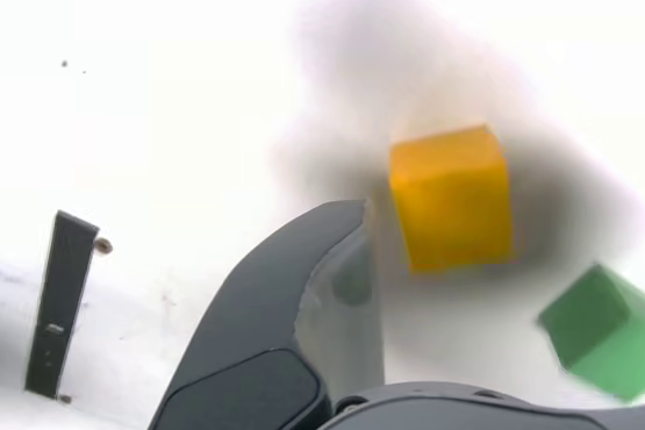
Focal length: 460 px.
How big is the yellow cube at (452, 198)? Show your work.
Physical size ≈ 5.3 cm
Edges: (440, 135), (466, 264)
Size in the image = √((466 - 440)² + (264 - 135)²) = 132 px
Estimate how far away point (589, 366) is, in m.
0.20
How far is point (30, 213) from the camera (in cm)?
21.6
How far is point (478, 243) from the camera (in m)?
0.17
